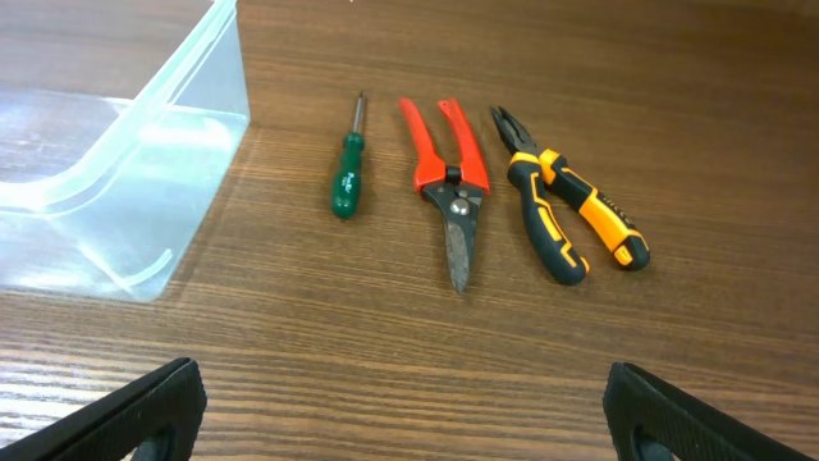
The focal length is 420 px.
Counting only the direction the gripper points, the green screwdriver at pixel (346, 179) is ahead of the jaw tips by 180 millimeters.
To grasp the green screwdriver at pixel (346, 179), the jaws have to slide left.
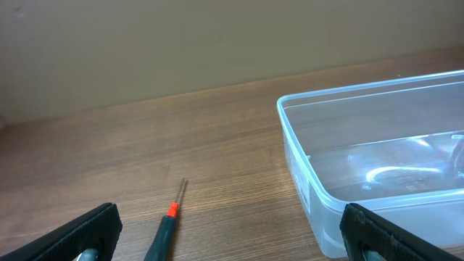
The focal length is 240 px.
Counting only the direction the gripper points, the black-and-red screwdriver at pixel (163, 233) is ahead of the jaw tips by 116 millimeters.
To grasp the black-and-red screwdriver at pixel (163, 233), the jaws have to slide left.
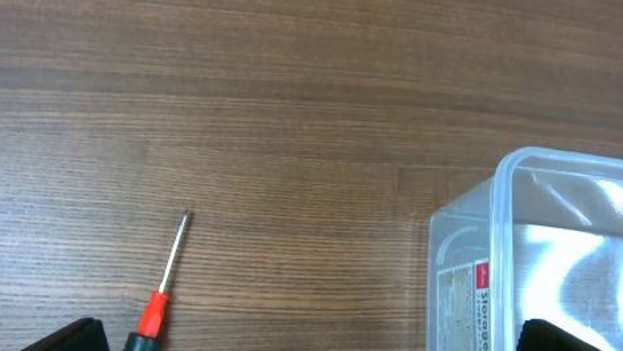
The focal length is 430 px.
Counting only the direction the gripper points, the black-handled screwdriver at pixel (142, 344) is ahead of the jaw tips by 94 millimeters.
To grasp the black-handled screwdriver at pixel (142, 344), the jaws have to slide left.
